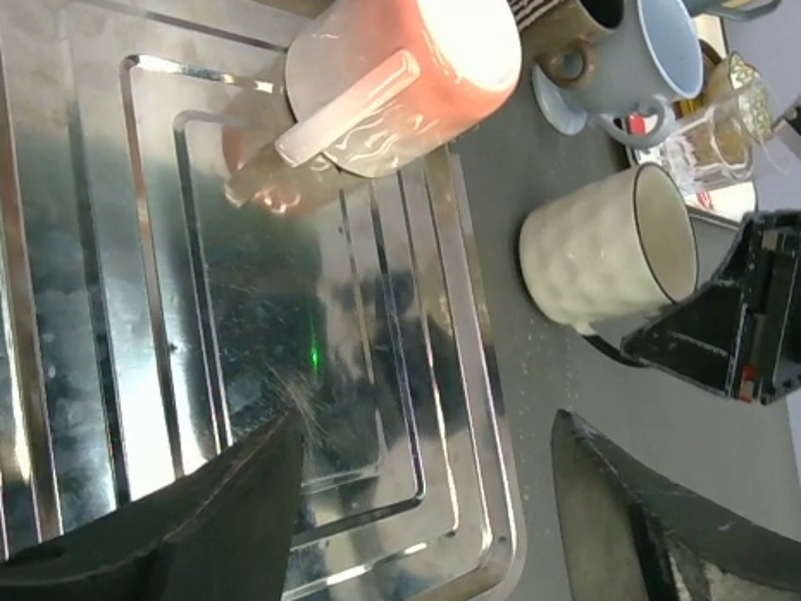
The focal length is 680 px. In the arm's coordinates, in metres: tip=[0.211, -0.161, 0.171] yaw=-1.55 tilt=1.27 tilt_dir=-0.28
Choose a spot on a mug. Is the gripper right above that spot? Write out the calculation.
Mug: pixel (605, 252)
Going straight down, the gripper lands at: (150, 476)
Error right in the image ~ 0.220 m
Error up in the image ~ 0.135 m
Image right, in the arm's axes = (cos(yaw), sin(yaw)) = (cos(-1.55), sin(-1.55)) = (0.021, -1.000)
Image up, in the arm's axes = (-sin(yaw), cos(yaw)) = (1.000, 0.021)
Move = error right * image right + error up * image up = 0.220 * (0.021, -1.000) + 0.135 * (1.000, 0.021) = (0.140, -0.217) m
Target = tip + move = (0.211, -0.161) + (0.140, -0.217) = (0.351, -0.378) m
Length of the move = sqrt(0.140**2 + (-0.217)**2) = 0.258 m
Lined up (within 0.02 m)? 0.258 >= 0.02, so no
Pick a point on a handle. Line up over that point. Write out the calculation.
Handle: pixel (310, 136)
Going straight down, the gripper lands at: (150, 476)
Error right in the image ~ 0.038 m
Error up in the image ~ 0.147 m
Image right, in the arm's axes = (cos(yaw), sin(yaw)) = (cos(-1.55), sin(-1.55)) = (0.021, -1.000)
Image up, in the arm's axes = (-sin(yaw), cos(yaw)) = (1.000, 0.021)
Move = error right * image right + error up * image up = 0.038 * (0.021, -1.000) + 0.147 * (1.000, 0.021) = (0.148, -0.035) m
Target = tip + move = (0.211, -0.161) + (0.148, -0.035) = (0.359, -0.196) m
Length of the move = sqrt(0.148**2 + (-0.035)**2) = 0.152 m
Lined up before the move (within 0.02 m)? 0.152 >= 0.02, so no
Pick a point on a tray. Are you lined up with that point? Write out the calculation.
Tray: pixel (157, 315)
Going straight down, the gripper lands at: (150, 476)
Error right in the image ~ -0.006 m
Error up in the image ~ 0.065 m
Image right, in the arm's axes = (cos(yaw), sin(yaw)) = (cos(-1.55), sin(-1.55)) = (0.021, -1.000)
Image up, in the arm's axes = (-sin(yaw), cos(yaw)) = (1.000, 0.021)
Move = error right * image right + error up * image up = -0.006 * (0.021, -1.000) + 0.065 * (1.000, 0.021) = (0.065, 0.007) m
Target = tip + move = (0.211, -0.161) + (0.065, 0.007) = (0.276, -0.154) m
Length of the move = sqrt(0.065**2 + 0.007**2) = 0.065 m
Lined up (within 0.02 m)? 0.065 >= 0.02, so no
